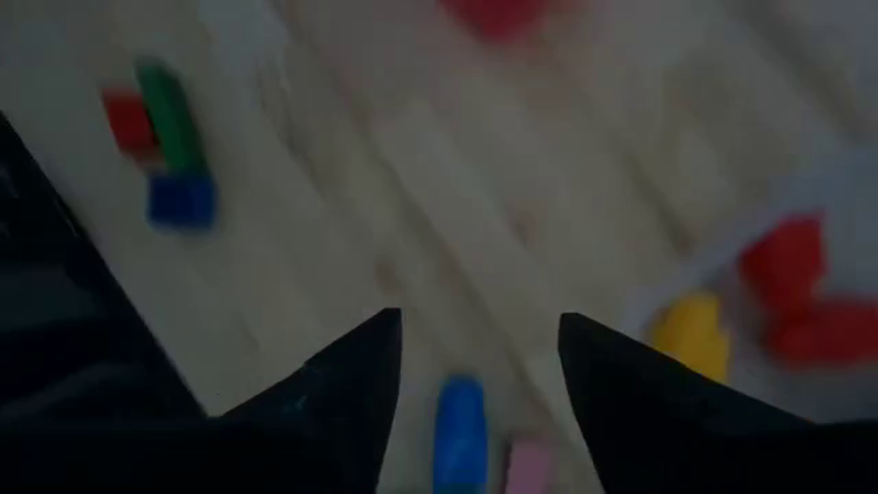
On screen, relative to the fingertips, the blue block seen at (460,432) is lower.
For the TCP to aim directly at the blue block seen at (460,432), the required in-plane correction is 0 inches left and 6 inches down.
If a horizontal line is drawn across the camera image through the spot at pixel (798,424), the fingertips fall above it.
